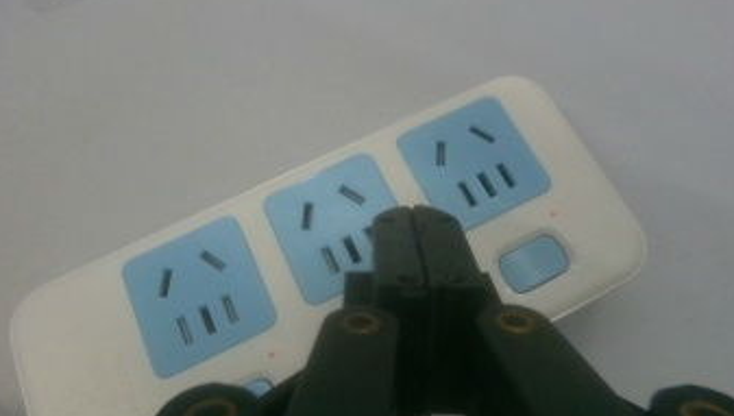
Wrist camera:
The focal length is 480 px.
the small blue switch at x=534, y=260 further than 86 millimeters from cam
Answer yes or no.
Yes.
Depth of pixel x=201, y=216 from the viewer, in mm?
133
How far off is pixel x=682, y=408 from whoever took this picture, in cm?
5.5
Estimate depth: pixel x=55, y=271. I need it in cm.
16.0
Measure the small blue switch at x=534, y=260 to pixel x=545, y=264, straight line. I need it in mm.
3
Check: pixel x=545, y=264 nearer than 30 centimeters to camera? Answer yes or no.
Yes.
